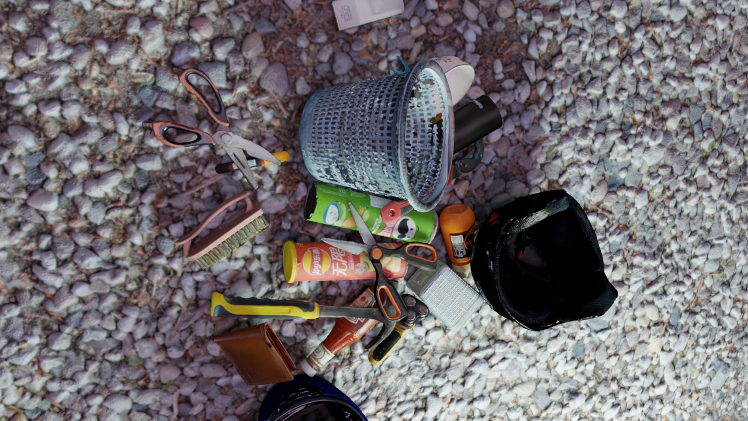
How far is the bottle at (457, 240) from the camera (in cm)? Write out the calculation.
Opposite edges: (463, 204), (463, 276)
True span across the view ≈ 14.0 cm
Span in the image = 276 - 204 = 72 px
Focal length ≈ 540 px
Distance from the camera = focal length · true span / span in the image = 540 · 14.0 / 72 = 105.0 cm
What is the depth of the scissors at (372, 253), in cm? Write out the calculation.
Opposite edges: (349, 202), (437, 266)
True span across the view ≈ 18.7 cm
Span in the image = √((437 - 349)² + (266 - 202)²) = 109 px
Distance from the camera = focal length · true span / span in the image = 540 · 18.7 / 109 = 92.6 cm
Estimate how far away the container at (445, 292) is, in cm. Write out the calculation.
Opposite edges: (417, 268), (470, 317)
True span across the view ≈ 13.8 cm
Span in the image = √((470 - 417)² + (317 - 268)²) = 72 px
Distance from the camera = focal length · true span / span in the image = 540 · 13.8 / 72 = 103.5 cm
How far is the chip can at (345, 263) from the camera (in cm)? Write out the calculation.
Opposite edges: (282, 261), (406, 262)
True span across the view ≈ 22.1 cm
Span in the image = √((406 - 282)² + (262 - 261)²) = 124 px
Distance from the camera = focal length · true span / span in the image = 540 · 22.1 / 124 = 96.2 cm
